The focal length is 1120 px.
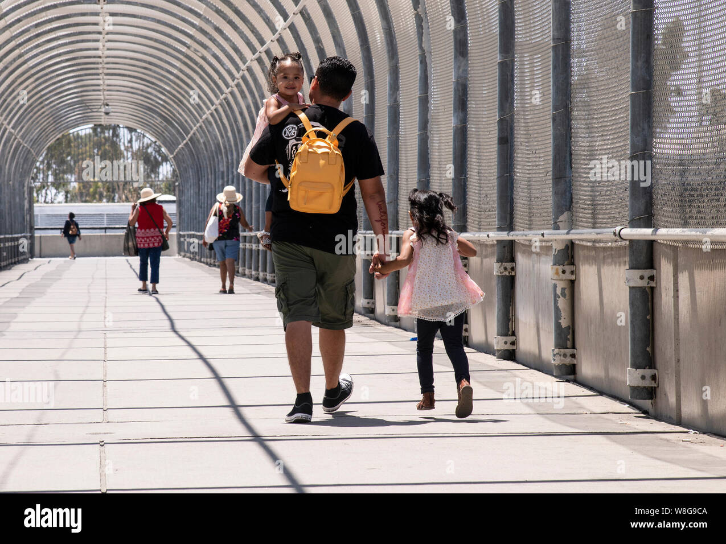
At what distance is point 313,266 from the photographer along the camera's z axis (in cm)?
556

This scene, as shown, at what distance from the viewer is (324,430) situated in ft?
17.4

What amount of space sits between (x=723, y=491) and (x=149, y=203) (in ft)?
44.8

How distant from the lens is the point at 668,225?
5.61 metres

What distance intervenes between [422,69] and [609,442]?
20.6ft

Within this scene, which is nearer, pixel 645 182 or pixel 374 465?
pixel 374 465

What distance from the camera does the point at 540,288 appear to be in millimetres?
7653

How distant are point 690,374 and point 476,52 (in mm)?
4576

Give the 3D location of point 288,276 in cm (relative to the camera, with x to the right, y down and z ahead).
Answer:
(-37, 2, 551)

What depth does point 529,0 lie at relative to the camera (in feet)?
26.1

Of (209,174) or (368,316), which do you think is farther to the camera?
(209,174)

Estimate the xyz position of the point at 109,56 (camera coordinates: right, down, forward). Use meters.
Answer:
(-5.77, -4.90, 25.36)

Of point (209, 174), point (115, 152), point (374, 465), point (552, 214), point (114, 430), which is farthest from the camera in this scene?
point (115, 152)

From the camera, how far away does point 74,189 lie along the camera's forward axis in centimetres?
7705

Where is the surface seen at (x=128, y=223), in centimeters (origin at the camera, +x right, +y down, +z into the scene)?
(-348, -72, 1662)

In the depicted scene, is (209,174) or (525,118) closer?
(525,118)

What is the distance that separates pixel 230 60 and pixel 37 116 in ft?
44.9

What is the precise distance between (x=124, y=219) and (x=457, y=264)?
4648 cm

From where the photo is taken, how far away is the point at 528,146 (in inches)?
316

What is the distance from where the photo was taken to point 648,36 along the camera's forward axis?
5797mm

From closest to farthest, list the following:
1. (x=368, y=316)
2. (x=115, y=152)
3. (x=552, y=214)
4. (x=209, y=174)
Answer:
1. (x=552, y=214)
2. (x=368, y=316)
3. (x=209, y=174)
4. (x=115, y=152)

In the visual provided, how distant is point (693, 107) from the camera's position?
5.37 meters

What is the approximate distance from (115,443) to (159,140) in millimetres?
36697
